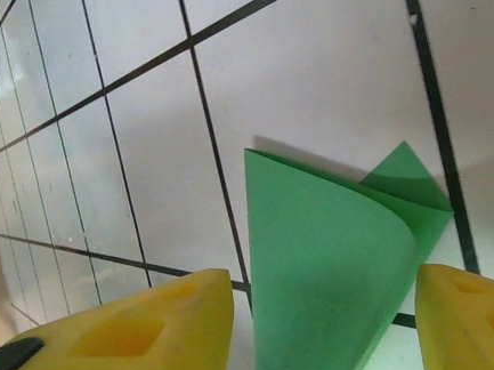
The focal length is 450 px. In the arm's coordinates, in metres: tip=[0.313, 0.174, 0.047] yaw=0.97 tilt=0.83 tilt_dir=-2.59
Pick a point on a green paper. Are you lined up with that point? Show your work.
Green paper: at (339, 247)
Where the gripper would land if lowered straight down: (410, 241)
Gap right in the image ≈ -0.023 m
Gap up in the image ≈ -0.009 m
Image right, in the arm's axes = (cos(yaw), sin(yaw)) = (cos(0.97), sin(0.97)) = (0.565, 0.825)
Image up, in the arm's axes = (-sin(yaw), cos(yaw)) = (-0.825, 0.565)
Move = gap right × image right + gap up × image up = -0.023 × (0.565, 0.825) + (-0.009) × (-0.825, 0.565) = (-0.006, -0.024) m
Goal = tip + move = (0.313, 0.174) + (-0.006, -0.024) = (0.307, 0.150) m
Length of the move = √((-0.006)² + (-0.024)²) = 0.025 m
Lined up (within 0.02 m)? 0.025 ≥ 0.02, so no
